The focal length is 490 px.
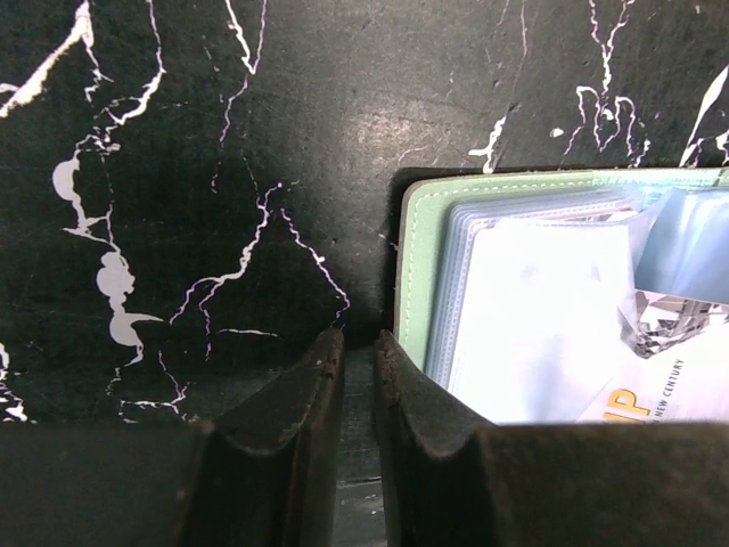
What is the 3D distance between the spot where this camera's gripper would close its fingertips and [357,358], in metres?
0.010

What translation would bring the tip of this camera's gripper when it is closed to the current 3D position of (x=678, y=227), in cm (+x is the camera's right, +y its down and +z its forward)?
(9.9, -3.3, 0.1)

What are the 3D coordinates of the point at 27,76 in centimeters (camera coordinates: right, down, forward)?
(-6.6, -3.9, 9.6)

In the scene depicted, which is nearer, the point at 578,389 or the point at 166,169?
the point at 166,169

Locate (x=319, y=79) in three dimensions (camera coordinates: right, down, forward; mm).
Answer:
(-10, -43, 110)

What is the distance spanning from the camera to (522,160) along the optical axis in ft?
0.440

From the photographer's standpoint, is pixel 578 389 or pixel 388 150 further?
pixel 578 389

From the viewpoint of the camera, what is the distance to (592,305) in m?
0.146

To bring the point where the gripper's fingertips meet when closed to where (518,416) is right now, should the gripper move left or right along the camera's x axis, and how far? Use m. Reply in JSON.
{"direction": "right", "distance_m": 0.055}

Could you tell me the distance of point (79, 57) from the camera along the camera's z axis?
0.317ft

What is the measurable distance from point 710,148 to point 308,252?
0.412ft

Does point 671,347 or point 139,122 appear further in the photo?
point 671,347

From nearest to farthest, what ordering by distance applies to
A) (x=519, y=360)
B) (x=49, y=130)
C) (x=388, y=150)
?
(x=49, y=130) < (x=388, y=150) < (x=519, y=360)

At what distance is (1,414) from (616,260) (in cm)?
17.8

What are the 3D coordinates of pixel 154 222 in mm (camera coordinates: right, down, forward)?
(-50, -12, 117)

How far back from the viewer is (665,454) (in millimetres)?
32

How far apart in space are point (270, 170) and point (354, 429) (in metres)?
0.098

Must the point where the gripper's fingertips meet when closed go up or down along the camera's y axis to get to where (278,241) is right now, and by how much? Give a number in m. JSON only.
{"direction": "up", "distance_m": 0.028}

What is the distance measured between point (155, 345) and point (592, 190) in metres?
0.132

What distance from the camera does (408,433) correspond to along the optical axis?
0.232 feet

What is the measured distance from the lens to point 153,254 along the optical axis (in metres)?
0.121

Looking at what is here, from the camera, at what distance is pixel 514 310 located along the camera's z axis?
5.58 inches

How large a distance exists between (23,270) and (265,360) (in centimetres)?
6.6

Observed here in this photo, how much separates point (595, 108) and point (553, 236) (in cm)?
3.6

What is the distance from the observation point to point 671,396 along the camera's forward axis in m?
0.146

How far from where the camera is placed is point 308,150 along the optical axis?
118 mm

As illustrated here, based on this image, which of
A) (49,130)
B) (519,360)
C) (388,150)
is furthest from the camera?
(519,360)
